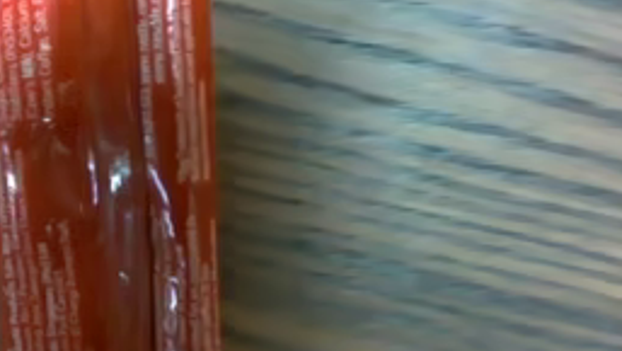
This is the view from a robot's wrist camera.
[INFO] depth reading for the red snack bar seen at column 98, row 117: 8.2 centimeters
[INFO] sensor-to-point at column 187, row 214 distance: 8.2 centimeters
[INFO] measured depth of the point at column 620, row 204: 10.3 centimeters
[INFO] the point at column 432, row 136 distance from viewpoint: 10.0 centimeters
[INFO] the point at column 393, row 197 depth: 10.0 centimeters
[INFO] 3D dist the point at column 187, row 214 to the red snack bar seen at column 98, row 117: 1.4 centimeters
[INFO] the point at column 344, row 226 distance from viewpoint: 9.9 centimeters
